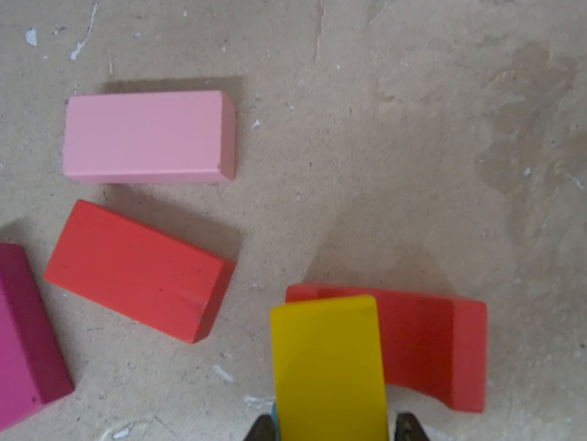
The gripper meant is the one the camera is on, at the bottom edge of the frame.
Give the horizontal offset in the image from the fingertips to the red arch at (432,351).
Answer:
3.3 centimetres right.
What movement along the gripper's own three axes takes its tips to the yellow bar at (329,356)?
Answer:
0.0 centimetres right, 2.0 centimetres up and 0.7 centimetres forward.
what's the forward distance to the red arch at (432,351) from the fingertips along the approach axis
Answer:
2.4 centimetres.
